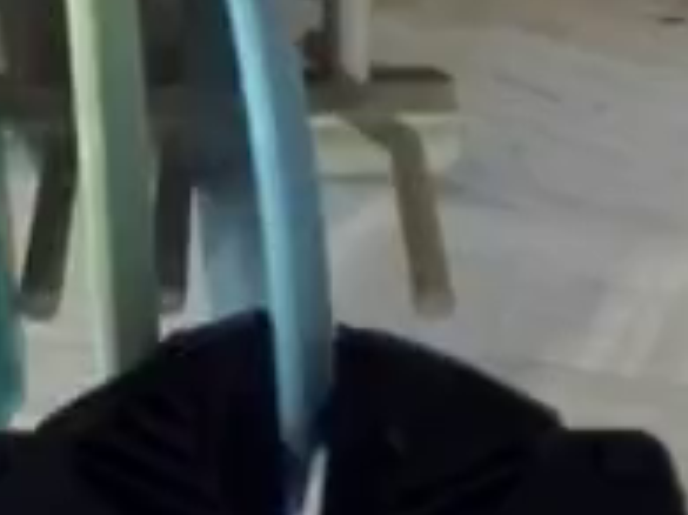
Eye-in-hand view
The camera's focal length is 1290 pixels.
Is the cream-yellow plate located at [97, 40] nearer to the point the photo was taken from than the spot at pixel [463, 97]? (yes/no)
Yes
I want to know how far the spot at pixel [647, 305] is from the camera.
It's 337 millimetres away.
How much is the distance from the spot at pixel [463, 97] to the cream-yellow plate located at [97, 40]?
That's roughly 126 millimetres.
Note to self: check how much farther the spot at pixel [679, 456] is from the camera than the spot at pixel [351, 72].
Roughly 95 millimetres.
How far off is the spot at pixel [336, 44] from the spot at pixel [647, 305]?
I'd say 118 millimetres.
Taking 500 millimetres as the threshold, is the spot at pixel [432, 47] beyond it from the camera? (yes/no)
No
